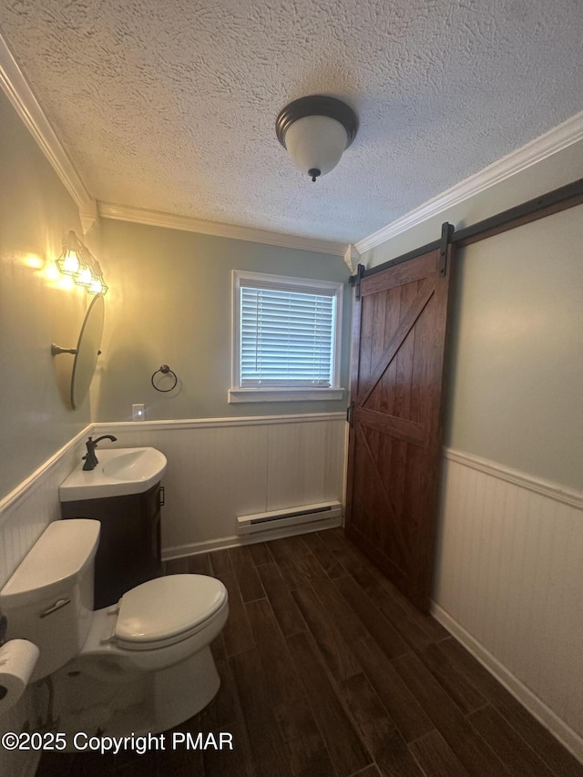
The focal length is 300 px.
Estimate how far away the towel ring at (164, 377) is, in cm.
206.8
